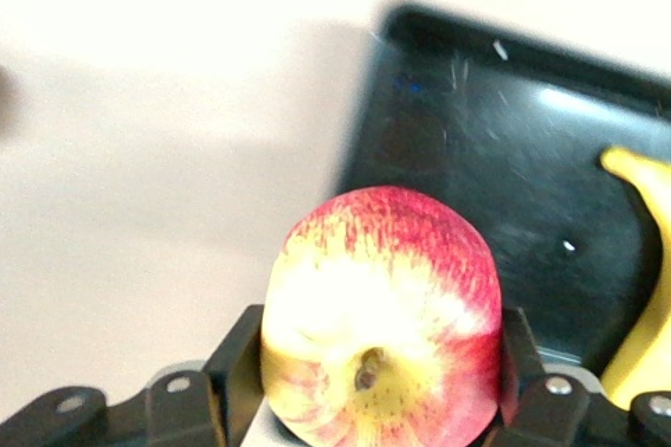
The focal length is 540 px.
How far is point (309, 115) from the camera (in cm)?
36.3
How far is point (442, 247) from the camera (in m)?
0.140
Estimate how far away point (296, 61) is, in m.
0.359
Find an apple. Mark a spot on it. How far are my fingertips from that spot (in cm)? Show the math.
Where the fingertips would meet: at (383, 348), depth ≈ 16.4 cm
Apple: at (382, 315), depth ≈ 13.0 cm
Ahead = object depth - fingertip depth = 13.0 - 16.4 = -3.4 cm
Right of the fingertips ≈ 0.2 cm
Down from the fingertips ≈ -2.1 cm
Total distance = √(ahead² + right² + down²) = √((-3.4)² + 0.2² + (-2.1)²) = 4.0 cm
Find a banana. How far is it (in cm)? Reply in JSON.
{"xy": [660, 350], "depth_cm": 34.2}
